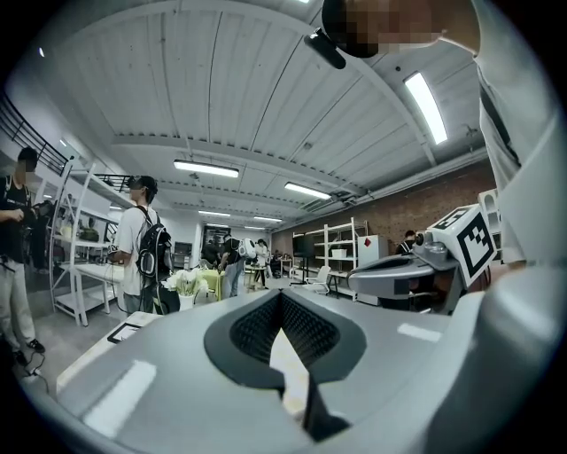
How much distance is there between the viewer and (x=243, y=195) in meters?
3.99

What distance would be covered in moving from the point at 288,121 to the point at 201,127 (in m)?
1.31

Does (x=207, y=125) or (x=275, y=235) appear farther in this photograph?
(x=275, y=235)

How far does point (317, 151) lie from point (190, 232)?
505.4 centimetres

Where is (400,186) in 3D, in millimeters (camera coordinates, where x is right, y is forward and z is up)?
(2712, 2286, 825)

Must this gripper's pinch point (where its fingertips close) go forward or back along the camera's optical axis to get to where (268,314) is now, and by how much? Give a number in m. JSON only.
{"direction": "back", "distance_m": 0.024}

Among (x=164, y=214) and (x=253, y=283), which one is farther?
(x=164, y=214)

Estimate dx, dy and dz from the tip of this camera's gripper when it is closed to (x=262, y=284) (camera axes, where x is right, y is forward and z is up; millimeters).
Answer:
(-470, 3527, -1699)

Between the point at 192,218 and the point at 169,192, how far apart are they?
1423mm

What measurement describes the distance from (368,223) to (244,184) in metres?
3.58

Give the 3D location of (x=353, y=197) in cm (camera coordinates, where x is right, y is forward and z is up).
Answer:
(208.0, 340.4, 74.1)

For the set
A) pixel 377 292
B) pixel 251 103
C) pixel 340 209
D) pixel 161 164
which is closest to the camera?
pixel 377 292

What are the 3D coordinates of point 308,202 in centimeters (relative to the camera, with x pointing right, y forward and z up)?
(103.9, 450.0, 73.3)

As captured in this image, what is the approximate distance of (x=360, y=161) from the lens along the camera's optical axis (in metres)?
2.31

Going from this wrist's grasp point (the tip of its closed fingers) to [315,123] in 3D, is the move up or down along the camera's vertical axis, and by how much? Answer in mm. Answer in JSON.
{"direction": "up", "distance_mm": 1500}

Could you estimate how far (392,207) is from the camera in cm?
267.1

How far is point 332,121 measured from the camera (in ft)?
5.02

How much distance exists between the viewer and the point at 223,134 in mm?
1803

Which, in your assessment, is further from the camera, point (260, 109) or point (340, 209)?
point (340, 209)

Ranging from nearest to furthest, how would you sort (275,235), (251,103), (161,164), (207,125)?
(251,103)
(207,125)
(161,164)
(275,235)

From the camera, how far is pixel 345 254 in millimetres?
3355

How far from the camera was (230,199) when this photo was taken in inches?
166.02

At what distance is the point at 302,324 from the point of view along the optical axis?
76 millimetres

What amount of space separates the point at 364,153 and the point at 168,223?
20.877 ft

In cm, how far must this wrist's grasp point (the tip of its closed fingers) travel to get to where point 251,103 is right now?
202.3

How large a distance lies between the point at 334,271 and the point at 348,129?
339.6 cm

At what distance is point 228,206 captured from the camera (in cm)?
492.2
